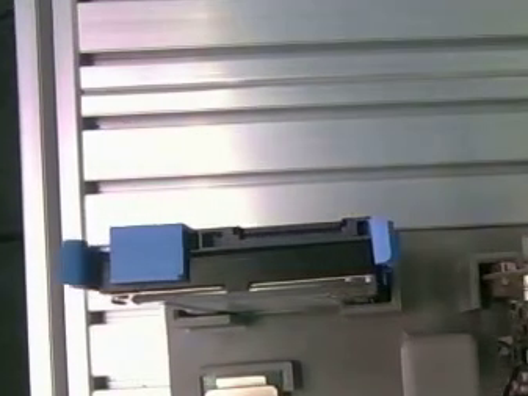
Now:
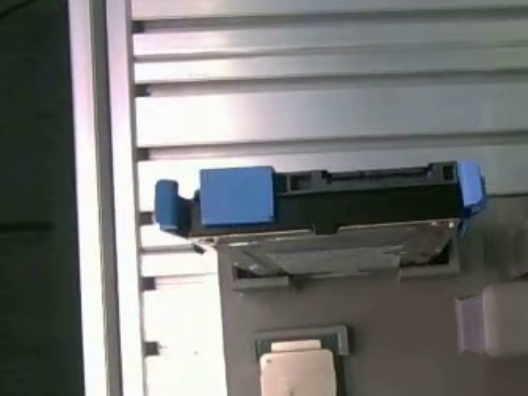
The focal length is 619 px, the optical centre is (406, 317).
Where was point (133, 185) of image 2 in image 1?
[81, 220]
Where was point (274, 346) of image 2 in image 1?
[219, 383]
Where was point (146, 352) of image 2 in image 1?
[94, 387]
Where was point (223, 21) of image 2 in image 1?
[175, 53]
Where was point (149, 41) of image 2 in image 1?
[98, 74]
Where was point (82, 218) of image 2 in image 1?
[29, 252]
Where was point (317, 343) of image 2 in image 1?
[262, 380]
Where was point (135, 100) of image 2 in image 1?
[82, 134]
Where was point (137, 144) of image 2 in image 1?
[84, 178]
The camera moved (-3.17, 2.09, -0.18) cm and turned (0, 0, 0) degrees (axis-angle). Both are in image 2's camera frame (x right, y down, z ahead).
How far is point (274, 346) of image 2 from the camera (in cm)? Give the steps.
Match in image 1: (219, 383)
Lens distortion: small
Without the rotation = (219, 383) rotated by (0, 0, 0) degrees = (219, 383)
Disparity in x = 219 - 274 = -55 px
Pixels from centre = 219 - 406 = -187 px
Depth = (focal length × move right - pixels from centre × move ahead) / disparity = (619 × (-3.17) - (-187) × (-0.18)) / (-55) = (-1962.23 - 33.66) / (-55) = -1995.89 / (-55) = 36.3 cm
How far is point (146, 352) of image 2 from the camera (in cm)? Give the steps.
Match in image 1: (94, 387)
Lens distortion: small
Without the rotation = (94, 387) rotated by (0, 0, 0) degrees = (94, 387)
Disparity in x = 94 - 146 = -52 px
Pixels from centre = 94 - 406 = -312 px
Depth = (focal length × move right - pixels from centre × move ahead) / disparity = (619 × (-3.17) - (-312) × (-0.18)) / (-52) = (-1962.23 - 56.16) / (-52) = -2018.39 / (-52) = 38.8 cm
